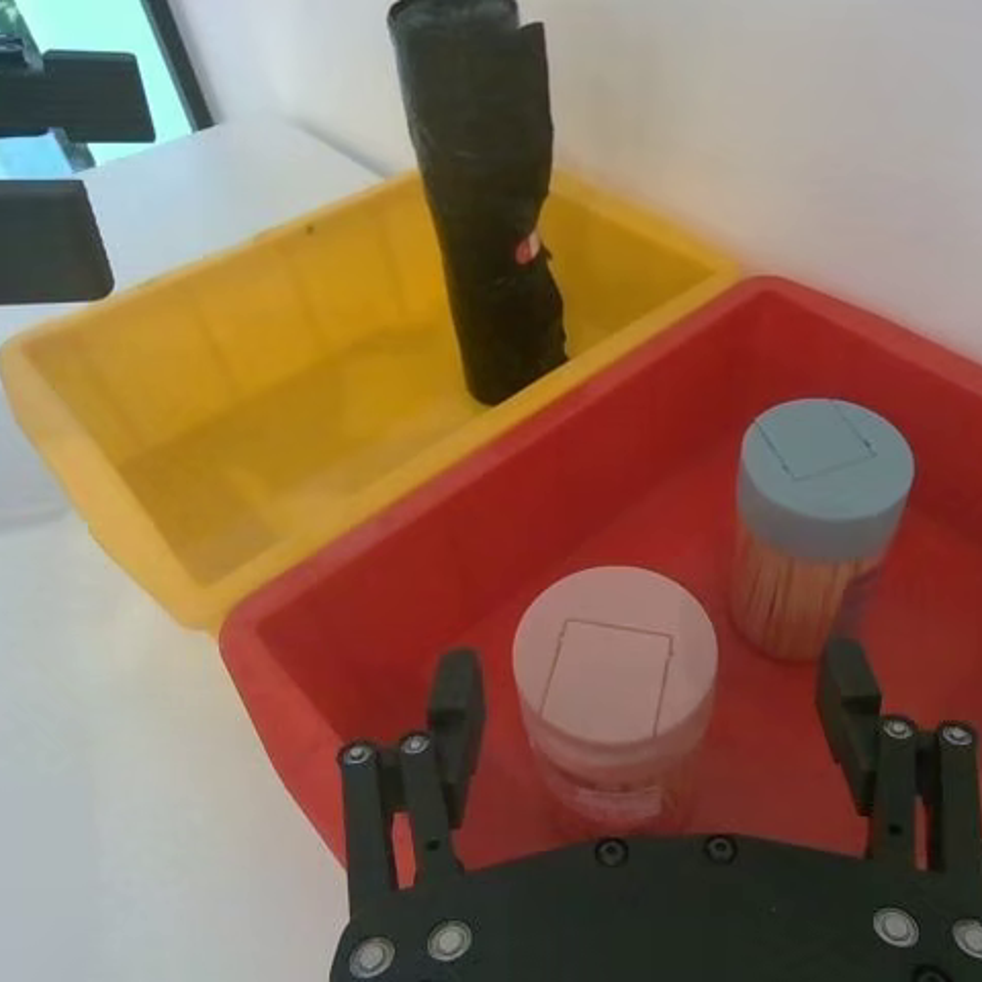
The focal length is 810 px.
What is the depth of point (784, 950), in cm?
9.7
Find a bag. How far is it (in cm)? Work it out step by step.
Pixel: (485, 195)
Opposite edges: (430, 206), (548, 182)
Apparent span = √((548 − 430)² + (206 − 182)²) = 120 px
True span ≈ 4.6 cm
Depth = focal length × true span ÷ apparent span = 810 × 4.6 ÷ 120 = 31.0 cm
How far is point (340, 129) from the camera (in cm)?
55.9
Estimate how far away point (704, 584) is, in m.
0.30
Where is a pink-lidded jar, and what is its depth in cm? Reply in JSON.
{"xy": [612, 676], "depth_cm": 18.9}
